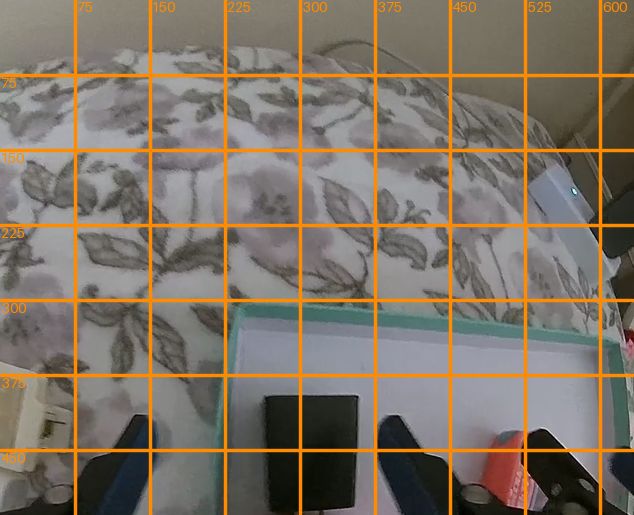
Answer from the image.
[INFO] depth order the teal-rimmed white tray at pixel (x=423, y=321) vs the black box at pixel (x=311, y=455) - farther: The teal-rimmed white tray
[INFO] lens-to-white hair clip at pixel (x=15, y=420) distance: 0.117 meters
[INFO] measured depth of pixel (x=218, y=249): 0.208 meters
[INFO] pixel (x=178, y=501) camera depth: 0.138 meters
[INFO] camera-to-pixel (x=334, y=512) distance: 0.150 meters
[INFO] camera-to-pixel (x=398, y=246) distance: 0.239 meters
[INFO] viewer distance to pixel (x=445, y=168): 0.291 meters
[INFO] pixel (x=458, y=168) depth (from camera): 0.297 meters
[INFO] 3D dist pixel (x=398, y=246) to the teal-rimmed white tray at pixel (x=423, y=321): 0.066 meters
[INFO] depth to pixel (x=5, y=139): 0.219 meters
